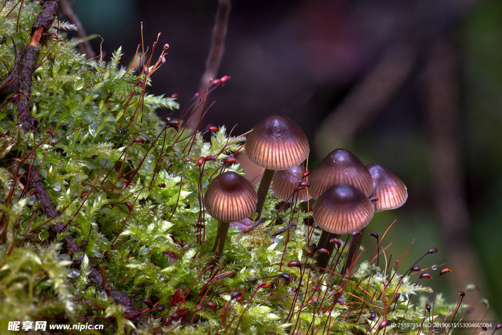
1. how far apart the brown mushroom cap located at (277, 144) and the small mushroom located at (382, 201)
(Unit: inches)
0.9
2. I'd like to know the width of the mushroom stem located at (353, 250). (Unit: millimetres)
2
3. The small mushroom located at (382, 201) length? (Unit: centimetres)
2.2
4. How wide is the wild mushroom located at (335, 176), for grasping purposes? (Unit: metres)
0.012
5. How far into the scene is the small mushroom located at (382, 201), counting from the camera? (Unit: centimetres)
9.1
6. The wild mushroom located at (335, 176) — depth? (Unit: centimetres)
8.9
